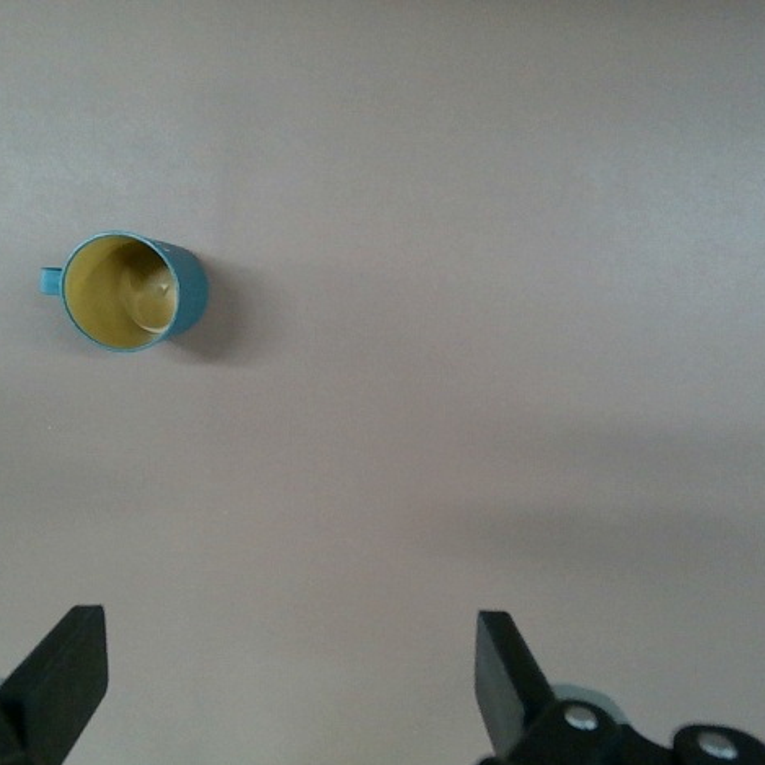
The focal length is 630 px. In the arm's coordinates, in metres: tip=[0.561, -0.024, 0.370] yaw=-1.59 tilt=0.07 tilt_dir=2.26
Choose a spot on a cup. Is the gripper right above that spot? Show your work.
Cup: at (132, 292)
Where the gripper would land: (343, 395)
Offset right in the picture ~ -0.173 m
Offset up in the picture ~ 0.087 m
Picture right, in the arm's axes = (cos(yaw), sin(yaw)) = (cos(-1.59), sin(-1.59)) = (-0.019, -1.000)
Picture up, in the arm's axes = (-sin(yaw), cos(yaw)) = (1.000, -0.019)
Move = offset right * picture right + offset up * picture up = -0.173 * (-0.019, -1.000) + 0.087 * (1.000, -0.019) = (0.090, 0.171) m
New position = tip + move = (0.561, -0.024) + (0.090, 0.171) = (0.651, 0.147) m
Distance to move = sqrt(0.090**2 + 0.171**2) = 0.193 m
Lined up (within 0.02 m)? 0.193 >= 0.02, so no
